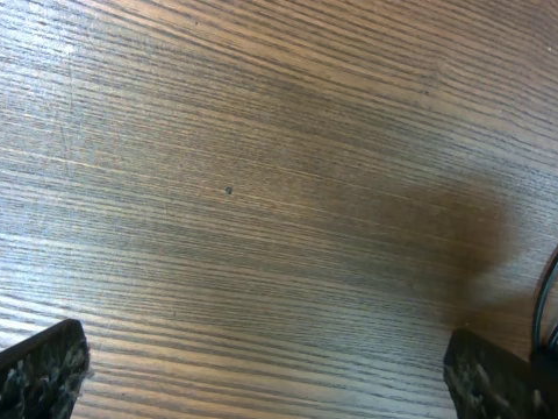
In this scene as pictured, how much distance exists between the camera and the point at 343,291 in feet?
0.62

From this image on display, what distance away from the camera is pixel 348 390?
0.21m

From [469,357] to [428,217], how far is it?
0.352 feet

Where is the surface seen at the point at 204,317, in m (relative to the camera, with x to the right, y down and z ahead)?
(-0.036, 0.052, 0.180)

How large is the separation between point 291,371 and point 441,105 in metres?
0.15

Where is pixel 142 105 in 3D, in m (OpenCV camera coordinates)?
(-0.054, -0.041, 0.148)

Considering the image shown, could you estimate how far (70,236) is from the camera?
158 mm

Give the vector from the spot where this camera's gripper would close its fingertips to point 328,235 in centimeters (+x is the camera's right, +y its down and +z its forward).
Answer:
(2.6, -2.2, 8.3)

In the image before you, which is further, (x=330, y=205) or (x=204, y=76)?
(x=330, y=205)

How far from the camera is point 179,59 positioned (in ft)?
0.48

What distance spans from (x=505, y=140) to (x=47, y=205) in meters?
0.21

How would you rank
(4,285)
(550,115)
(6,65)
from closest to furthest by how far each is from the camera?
(6,65)
(4,285)
(550,115)

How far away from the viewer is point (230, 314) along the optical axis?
18.2 cm

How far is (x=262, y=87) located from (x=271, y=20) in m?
0.03

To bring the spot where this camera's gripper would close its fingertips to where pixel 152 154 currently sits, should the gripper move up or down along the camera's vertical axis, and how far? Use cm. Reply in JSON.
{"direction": "up", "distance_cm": 5.7}

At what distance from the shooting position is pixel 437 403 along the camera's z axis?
22.4 centimetres

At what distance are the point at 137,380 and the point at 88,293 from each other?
5.2cm

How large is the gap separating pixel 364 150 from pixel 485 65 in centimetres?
6.5

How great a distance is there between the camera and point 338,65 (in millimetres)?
157

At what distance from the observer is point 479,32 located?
16.3cm

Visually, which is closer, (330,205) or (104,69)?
(104,69)

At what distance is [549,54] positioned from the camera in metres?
0.17

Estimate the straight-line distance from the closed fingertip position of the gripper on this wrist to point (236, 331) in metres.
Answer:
0.10

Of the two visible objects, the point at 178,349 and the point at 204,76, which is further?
the point at 178,349

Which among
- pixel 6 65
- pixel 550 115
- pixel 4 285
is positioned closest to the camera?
pixel 6 65

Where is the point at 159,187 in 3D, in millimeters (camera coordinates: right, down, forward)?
(-50, -9, 158)

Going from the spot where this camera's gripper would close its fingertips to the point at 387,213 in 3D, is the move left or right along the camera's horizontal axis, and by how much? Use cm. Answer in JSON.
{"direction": "right", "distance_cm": 5.5}
